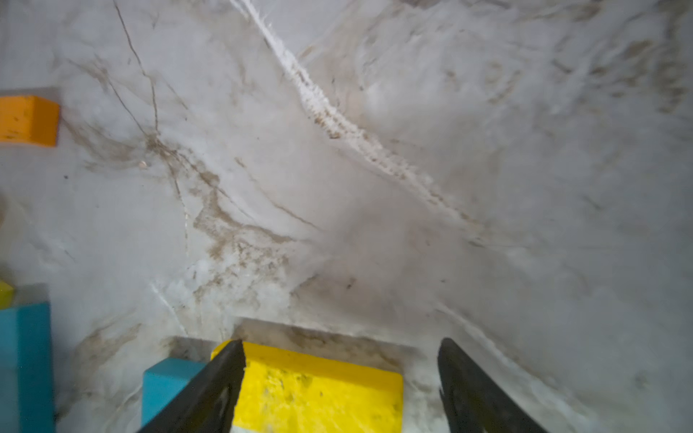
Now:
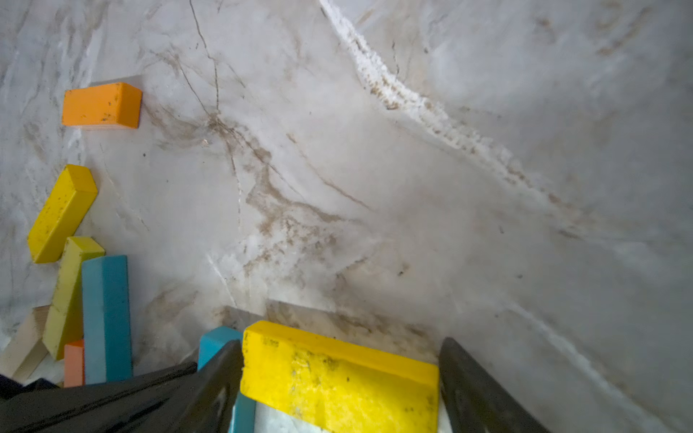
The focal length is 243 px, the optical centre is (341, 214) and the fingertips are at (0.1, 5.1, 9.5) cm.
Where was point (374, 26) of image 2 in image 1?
[316, 62]
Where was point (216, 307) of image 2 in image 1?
[164, 338]
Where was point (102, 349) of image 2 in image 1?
[14, 414]
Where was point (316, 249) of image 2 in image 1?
[269, 269]
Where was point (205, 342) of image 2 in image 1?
[150, 379]
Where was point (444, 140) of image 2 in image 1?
[380, 167]
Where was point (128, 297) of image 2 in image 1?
[50, 341]
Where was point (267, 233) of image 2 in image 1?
[218, 257]
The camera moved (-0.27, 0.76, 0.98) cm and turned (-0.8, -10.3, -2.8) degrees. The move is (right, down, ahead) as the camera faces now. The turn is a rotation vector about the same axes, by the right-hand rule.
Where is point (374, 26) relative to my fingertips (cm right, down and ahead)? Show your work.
In image 1: (316, 62)
Lens distortion: small
Without the rotation = (316, 62) rotated by (0.8, 10.3, 2.8) degrees = (367, 57)
Shift in y = 57 − 26 = 31 px
Pixels from centre = 57 − 214 = -157 px
Depth = (focal length × move down − pixels from centre × move ahead) ÷ shift = (243 × 0.76 − (-157) × 0.98) ÷ 31 = (184.68 − (-153.86)) ÷ 31 = 338.54 ÷ 31 = 10.9 cm
Right of the camera ≈ 1.5 cm
Down from the camera ≈ -7.9 cm
Offset = (right, down, depth) − fingertips = (1.5, -7.9, 10.9) − (0.1, 5.1, 9.5) = (1.4, -13.0, 1.4) cm
Between the fingers? no
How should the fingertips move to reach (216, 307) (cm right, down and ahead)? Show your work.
In image 1: (164, 338)
Lens distortion: small
Without the rotation = (164, 338) rotated by (0.8, 10.3, 2.8) degrees = (220, 314)
Shift in y = 314 − 307 = 7 px, too small to triangulate
Depth by eye ≈ 14.6 cm
Right of the camera ≈ -7.5 cm
Down from the camera ≈ 5.2 cm
Offset = (right, down, depth) − fingertips = (-7.5, 5.2, 14.6) − (0.1, 5.1, 9.5) = (-7.6, 0.1, 5.1) cm
Between the fingers? no
